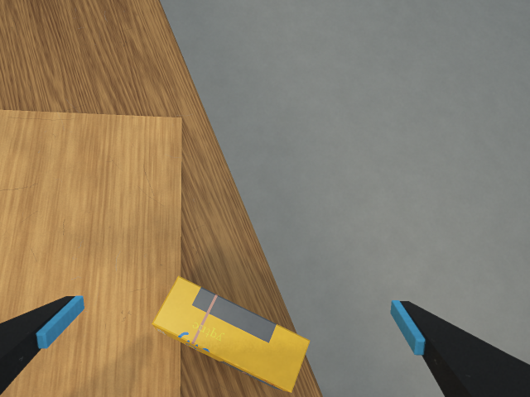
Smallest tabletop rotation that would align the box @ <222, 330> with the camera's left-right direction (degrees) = 24
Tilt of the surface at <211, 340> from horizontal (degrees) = 0
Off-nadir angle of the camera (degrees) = 26
